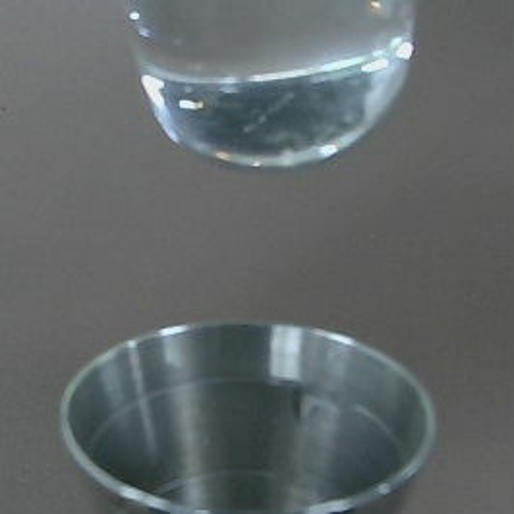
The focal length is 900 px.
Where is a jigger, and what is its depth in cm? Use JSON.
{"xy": [250, 453], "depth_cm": 14.3}
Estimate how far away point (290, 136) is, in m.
0.119
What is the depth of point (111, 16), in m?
0.518
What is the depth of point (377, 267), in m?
0.369
